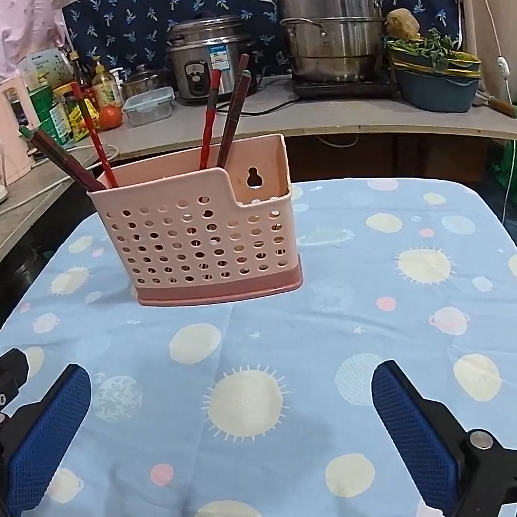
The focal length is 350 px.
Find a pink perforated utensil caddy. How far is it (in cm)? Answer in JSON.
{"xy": [196, 236], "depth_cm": 31.9}
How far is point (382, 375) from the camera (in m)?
0.10
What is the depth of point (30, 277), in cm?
66.0
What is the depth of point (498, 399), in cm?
20.8
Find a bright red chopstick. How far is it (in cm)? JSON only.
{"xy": [212, 109], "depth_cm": 30.4}
